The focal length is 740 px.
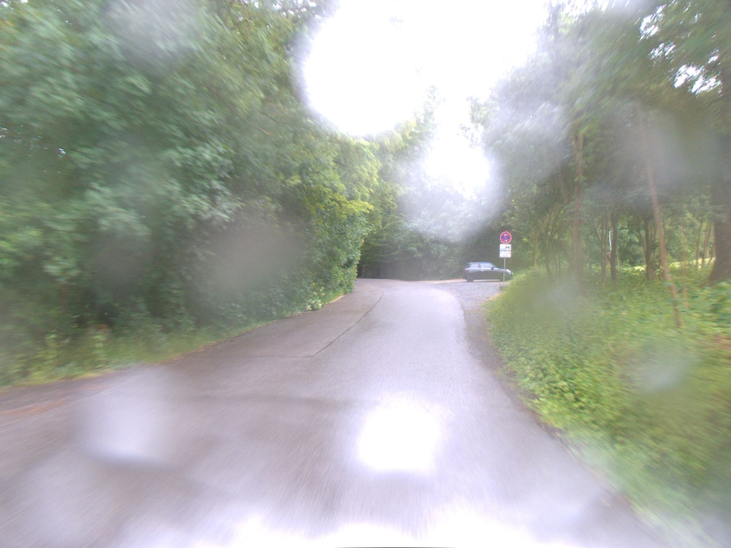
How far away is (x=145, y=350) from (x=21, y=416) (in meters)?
3.98

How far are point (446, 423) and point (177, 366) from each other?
6265 mm

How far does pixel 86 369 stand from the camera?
11.9 meters

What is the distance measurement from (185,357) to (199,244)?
2.47m

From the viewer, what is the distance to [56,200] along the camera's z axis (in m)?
11.9

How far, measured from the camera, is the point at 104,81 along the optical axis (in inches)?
474

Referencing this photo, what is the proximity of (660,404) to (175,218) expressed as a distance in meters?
7.57

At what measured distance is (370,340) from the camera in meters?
16.5

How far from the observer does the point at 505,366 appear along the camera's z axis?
14377 millimetres

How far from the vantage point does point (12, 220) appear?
10683 millimetres

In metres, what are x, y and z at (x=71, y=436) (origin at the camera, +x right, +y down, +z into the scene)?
(-2.87, 1.52, 7.34)

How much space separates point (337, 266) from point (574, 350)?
2701 centimetres

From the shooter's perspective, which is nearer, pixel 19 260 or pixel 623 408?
pixel 623 408

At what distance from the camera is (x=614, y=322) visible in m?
11.9

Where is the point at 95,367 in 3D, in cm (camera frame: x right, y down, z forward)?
(-439, 146, 1220)

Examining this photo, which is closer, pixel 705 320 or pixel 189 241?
pixel 705 320

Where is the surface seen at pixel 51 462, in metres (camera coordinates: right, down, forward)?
(-2.61, 1.49, 6.23)

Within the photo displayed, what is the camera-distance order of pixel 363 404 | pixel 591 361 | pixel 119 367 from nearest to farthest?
pixel 363 404, pixel 591 361, pixel 119 367

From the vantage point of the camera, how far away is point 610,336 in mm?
11205

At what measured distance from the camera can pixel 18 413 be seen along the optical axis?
9170 millimetres

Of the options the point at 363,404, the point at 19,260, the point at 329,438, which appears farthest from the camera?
the point at 19,260

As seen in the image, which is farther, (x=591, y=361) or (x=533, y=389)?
(x=533, y=389)

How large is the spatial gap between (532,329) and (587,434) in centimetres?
739
